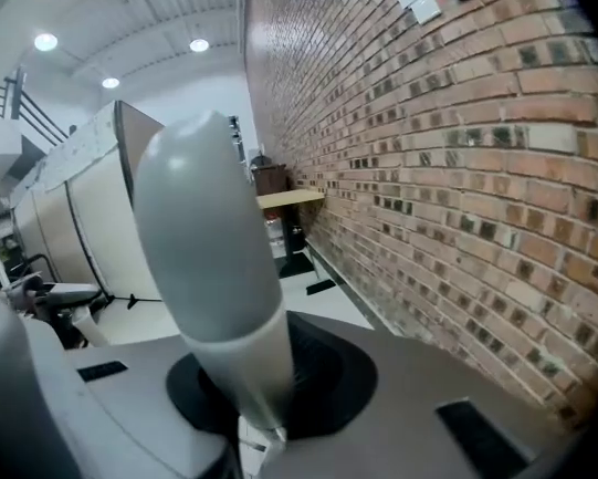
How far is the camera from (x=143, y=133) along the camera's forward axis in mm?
924

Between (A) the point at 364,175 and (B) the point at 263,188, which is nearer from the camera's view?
(A) the point at 364,175

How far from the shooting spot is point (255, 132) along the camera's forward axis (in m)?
4.71

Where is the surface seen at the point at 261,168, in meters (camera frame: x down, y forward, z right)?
(-0.810, 1.773, -0.419)

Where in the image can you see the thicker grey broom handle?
(205,271)

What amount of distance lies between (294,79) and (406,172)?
1354 millimetres

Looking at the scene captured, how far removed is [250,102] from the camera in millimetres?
4288

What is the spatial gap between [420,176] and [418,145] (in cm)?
10.3

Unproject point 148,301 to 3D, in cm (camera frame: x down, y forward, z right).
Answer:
(62.2, 117.4, -140.3)

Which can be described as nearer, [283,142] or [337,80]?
[337,80]

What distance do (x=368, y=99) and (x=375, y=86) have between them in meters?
0.06

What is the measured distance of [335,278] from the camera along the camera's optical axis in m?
1.36

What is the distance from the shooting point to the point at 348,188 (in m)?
0.93

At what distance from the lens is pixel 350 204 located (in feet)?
3.12

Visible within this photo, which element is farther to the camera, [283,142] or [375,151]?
[283,142]

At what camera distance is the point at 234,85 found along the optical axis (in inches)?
155.90

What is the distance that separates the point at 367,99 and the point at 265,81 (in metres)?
2.49

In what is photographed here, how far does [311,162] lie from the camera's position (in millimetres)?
1336
